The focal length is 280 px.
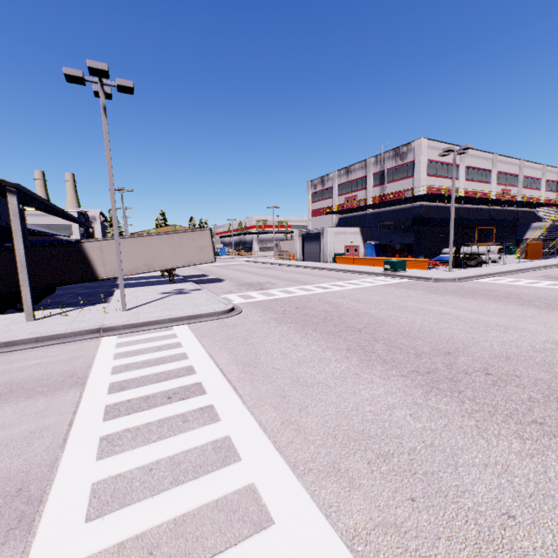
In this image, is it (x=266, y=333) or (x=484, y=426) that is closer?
(x=484, y=426)

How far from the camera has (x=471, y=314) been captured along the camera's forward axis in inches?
445

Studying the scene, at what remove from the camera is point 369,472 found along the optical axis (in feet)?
12.2

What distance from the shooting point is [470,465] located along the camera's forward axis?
3785 mm

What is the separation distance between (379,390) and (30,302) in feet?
44.0

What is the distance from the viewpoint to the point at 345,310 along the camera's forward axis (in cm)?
1257

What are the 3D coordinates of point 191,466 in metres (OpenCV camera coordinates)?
(-1.23, 2.64, 3.92)

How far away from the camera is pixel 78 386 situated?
6.33 m

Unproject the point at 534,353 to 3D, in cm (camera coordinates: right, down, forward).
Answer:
(669, 196, 732)

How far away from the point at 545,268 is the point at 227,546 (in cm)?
3452

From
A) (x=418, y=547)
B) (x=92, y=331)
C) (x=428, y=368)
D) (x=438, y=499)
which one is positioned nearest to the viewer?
(x=418, y=547)

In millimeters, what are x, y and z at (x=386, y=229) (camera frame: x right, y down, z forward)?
(15196, -6952, 39375)

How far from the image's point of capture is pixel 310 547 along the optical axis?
2.82m

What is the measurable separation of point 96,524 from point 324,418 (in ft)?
11.0

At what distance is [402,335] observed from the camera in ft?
29.8

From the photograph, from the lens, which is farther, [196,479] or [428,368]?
[428,368]

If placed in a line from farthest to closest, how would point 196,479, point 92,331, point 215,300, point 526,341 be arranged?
point 215,300, point 92,331, point 526,341, point 196,479

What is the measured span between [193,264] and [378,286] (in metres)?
14.0

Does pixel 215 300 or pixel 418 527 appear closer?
pixel 418 527

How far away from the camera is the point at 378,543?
284 centimetres

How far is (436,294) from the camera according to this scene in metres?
15.7

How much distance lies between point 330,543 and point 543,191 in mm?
67142

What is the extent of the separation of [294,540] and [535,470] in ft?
10.9
